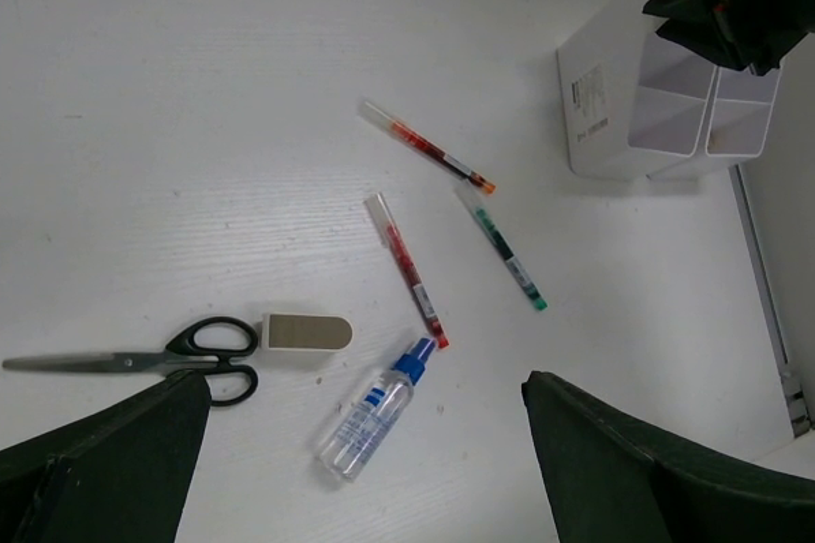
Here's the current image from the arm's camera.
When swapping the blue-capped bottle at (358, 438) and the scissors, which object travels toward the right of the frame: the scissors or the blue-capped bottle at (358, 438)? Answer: the scissors
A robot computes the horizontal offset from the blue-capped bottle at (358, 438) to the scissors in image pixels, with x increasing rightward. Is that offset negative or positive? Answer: negative
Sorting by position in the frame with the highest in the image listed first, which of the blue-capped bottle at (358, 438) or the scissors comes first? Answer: the scissors
